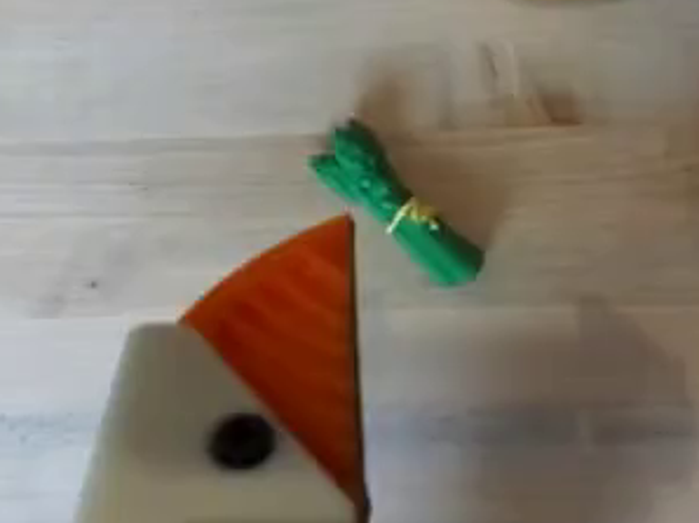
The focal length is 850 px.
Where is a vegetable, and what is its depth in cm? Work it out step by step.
Position in the image: (399, 209)
Edge pixels: (327, 137), (470, 280)
Span in pixels = sqrt((470 - 327)**2 + (280 - 137)**2) = 202 px
Real span ~ 10.3 cm
Distance = focal length * real span / span in pixels = 850 * 10.3 / 202 = 43.3 cm
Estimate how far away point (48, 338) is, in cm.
43.9
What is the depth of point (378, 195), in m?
0.427
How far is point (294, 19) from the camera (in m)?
0.476
